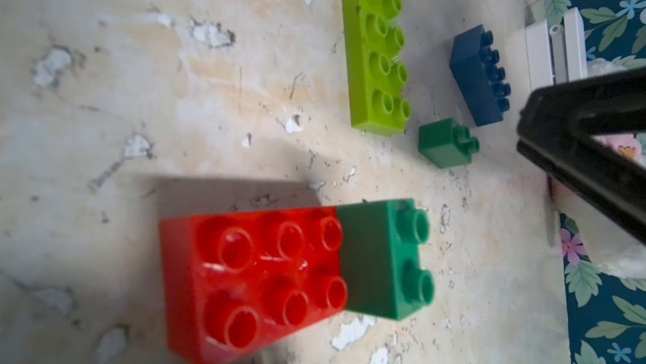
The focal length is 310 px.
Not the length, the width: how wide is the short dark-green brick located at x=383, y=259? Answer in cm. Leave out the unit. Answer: 2.5
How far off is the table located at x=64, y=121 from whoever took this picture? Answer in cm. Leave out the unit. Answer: 6.7
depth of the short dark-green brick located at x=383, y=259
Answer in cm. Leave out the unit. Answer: 9.2
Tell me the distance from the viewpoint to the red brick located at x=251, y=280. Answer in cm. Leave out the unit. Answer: 7.5
